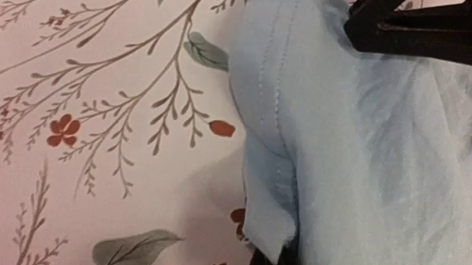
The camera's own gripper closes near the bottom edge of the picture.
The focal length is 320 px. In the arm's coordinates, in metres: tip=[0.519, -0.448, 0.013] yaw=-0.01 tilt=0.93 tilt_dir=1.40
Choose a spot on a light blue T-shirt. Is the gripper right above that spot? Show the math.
Light blue T-shirt: at (414, 174)
Spot straight below the gripper: (269, 259)
Error right in the picture ≈ 0.061 m
Error up in the picture ≈ 0.031 m
Picture right, in the arm's axes = (cos(yaw), sin(yaw)) = (cos(-0.01), sin(-0.01)) = (1.000, -0.010)
Picture up, in the arm's axes = (-sin(yaw), cos(yaw)) = (0.010, 1.000)
Move = error right · picture right + error up · picture up = 0.061 · (1.000, -0.010) + 0.031 · (0.010, 1.000) = (0.061, 0.030) m
Goal = tip + move = (0.519, -0.448) + (0.061, 0.030) = (0.580, -0.418) m
Length of the move = √(0.061² + 0.030²) = 0.068 m
Lined up (within 0.02 m)? 0.068 ≥ 0.02, so no
